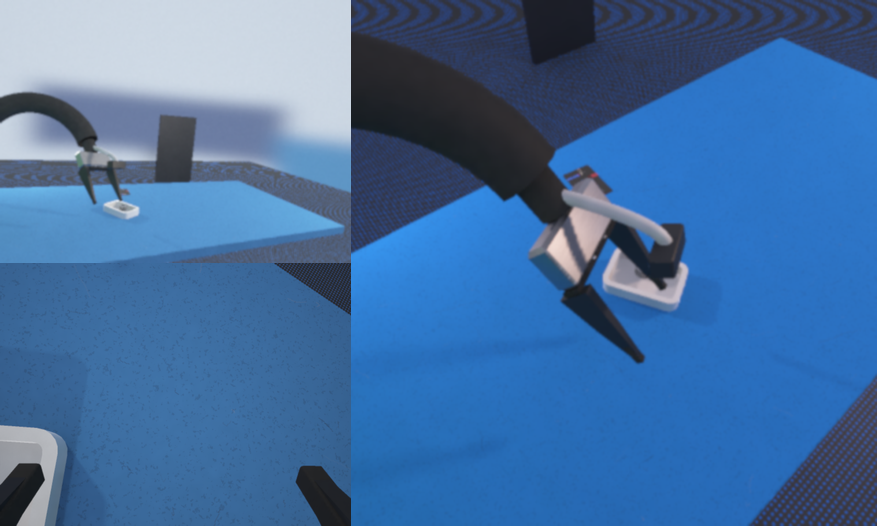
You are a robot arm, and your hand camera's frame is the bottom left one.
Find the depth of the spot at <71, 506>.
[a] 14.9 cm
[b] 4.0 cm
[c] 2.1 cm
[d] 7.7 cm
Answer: a
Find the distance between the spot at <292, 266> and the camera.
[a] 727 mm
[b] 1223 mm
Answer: b
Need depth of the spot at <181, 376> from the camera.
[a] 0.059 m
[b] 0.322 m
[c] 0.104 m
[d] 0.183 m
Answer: d
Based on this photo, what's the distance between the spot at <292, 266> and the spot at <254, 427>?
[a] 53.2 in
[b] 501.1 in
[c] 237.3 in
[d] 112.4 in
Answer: a
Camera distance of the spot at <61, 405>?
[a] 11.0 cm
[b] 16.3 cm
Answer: b
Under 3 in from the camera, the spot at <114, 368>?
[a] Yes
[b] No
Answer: b
